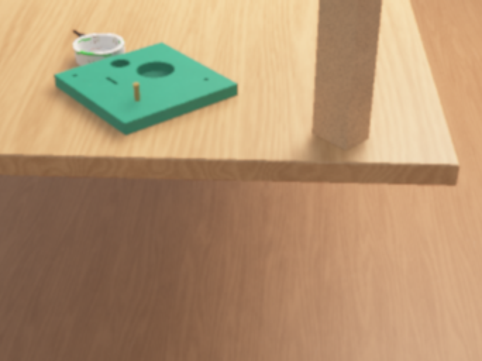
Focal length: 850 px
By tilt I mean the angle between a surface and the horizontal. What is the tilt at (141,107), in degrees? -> about 1°
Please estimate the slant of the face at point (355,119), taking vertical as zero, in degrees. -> about 0°
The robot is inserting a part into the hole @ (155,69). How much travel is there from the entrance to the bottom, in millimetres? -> about 14 millimetres
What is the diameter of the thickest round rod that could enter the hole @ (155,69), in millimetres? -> about 53 millimetres
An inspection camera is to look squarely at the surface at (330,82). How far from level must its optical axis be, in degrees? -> about 0°
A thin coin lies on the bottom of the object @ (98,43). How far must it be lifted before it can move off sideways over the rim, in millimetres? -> about 19 millimetres
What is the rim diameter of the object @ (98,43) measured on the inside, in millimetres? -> about 65 millimetres
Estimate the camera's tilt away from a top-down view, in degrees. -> about 58°
